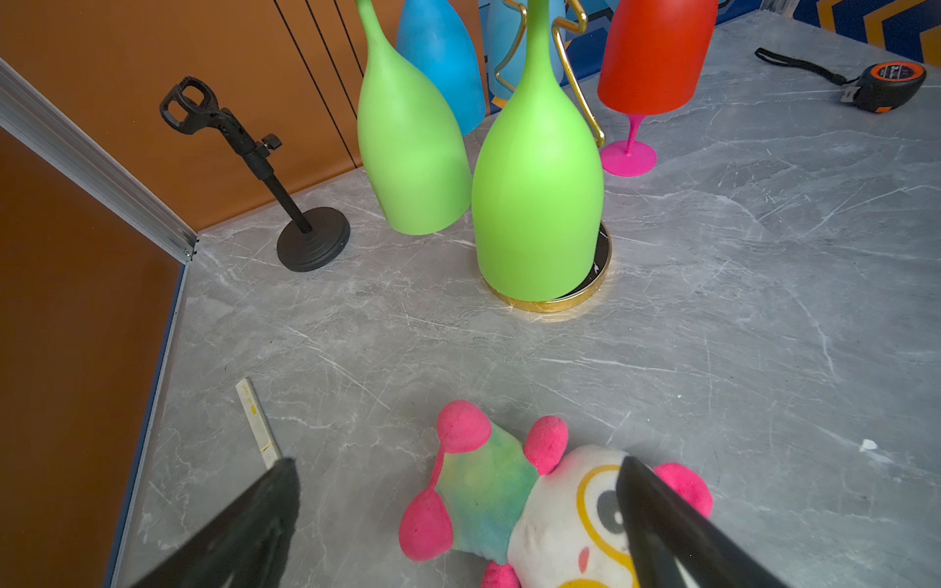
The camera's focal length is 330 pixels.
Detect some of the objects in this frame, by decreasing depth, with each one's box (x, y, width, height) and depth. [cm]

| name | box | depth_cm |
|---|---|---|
| black microphone stand | [160, 76, 190, 196] | 48.3 |
| white plastic strip | [236, 378, 45, 91] | 33.8 |
| colorful plush toy | [399, 401, 314, 187] | 21.3 |

